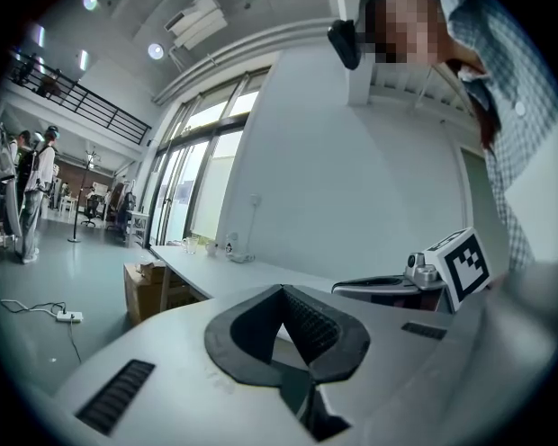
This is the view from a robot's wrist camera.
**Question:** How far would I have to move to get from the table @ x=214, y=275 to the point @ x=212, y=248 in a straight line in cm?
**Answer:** Looks like 37.5 cm.

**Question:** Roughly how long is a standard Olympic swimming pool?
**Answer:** A standard Olympic swimming pool is 50 metres long.

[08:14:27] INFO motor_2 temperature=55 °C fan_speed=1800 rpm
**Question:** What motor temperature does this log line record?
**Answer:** 55 °C

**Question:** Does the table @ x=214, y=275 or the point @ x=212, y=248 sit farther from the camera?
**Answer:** The point @ x=212, y=248 is further away.

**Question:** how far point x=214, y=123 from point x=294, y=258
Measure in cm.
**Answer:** The distance is about 260.9 cm.

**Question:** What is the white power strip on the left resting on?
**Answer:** The floor

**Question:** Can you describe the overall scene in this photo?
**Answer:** A wide-angle view shows a bright indoor workspace with white tables, tall windows and a high ceiling. A person in a checked shirt is close by on the right, and other people stand in the background on the left. Dark gripper jaws reach into the view at the bottom.

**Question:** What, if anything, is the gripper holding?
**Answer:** The gripper does not appear to be holding anything.

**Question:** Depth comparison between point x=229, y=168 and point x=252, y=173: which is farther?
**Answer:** It's point x=229, y=168.

